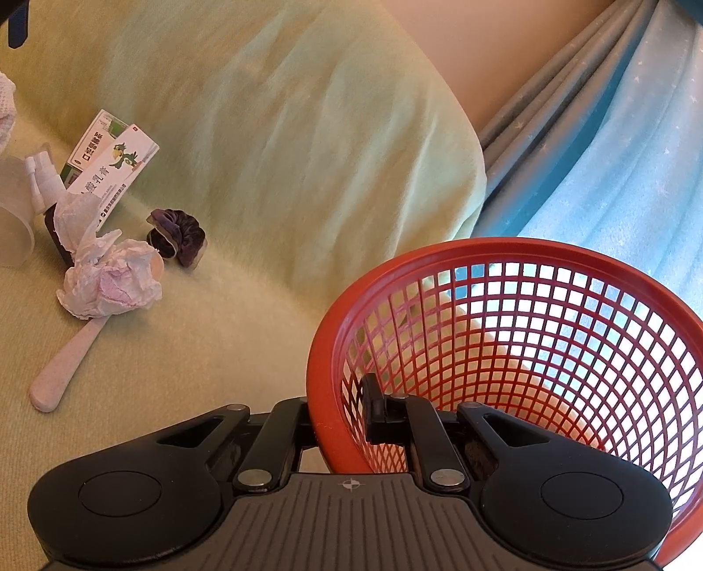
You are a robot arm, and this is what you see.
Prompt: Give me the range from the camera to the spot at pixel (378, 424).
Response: 0.079 m

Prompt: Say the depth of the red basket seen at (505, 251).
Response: 0.158 m

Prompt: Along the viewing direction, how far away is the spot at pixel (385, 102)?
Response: 0.381 m

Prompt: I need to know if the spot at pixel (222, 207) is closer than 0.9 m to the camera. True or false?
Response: true

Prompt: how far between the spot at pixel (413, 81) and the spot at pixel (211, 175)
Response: 0.307 m

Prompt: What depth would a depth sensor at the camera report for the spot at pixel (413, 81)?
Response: 0.376 m

